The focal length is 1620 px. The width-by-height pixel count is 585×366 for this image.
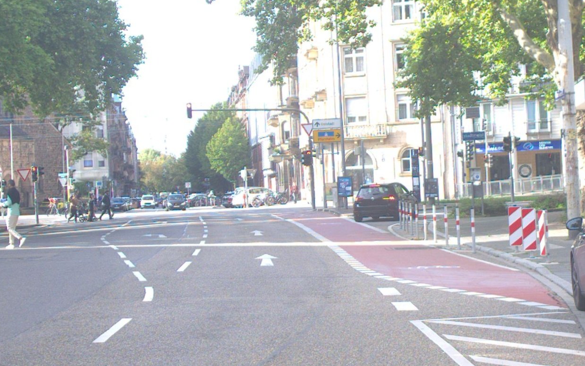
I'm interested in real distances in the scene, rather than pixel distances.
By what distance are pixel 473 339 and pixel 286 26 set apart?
107ft

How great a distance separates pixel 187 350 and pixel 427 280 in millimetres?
10363

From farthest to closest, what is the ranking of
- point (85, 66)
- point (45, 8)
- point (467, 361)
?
point (85, 66) > point (45, 8) > point (467, 361)

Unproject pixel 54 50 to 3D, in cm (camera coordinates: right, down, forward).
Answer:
(-949, -525, 6460)

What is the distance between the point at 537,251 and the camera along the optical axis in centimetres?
3126

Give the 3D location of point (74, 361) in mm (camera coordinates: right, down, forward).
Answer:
(-1879, 1528, 13930)

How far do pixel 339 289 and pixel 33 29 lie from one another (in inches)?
1663

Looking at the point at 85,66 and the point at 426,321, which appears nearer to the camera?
the point at 426,321

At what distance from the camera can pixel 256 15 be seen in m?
46.5

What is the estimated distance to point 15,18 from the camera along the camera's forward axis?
60717mm

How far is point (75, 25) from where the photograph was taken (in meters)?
72.4

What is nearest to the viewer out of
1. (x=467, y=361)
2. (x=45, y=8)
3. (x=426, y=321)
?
(x=467, y=361)

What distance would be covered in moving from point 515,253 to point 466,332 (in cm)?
1573

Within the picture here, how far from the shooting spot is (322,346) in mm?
14923

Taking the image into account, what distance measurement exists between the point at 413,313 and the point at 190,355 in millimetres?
4899

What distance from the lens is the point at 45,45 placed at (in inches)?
2537

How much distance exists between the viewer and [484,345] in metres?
15.0

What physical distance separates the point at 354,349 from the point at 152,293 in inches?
346

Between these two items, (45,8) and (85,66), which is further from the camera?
(85,66)

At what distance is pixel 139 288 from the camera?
78.9 feet

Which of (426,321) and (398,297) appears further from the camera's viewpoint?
(398,297)

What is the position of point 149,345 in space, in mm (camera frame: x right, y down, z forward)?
(-1361, 1531, 15356)

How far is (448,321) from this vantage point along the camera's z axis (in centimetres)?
1738
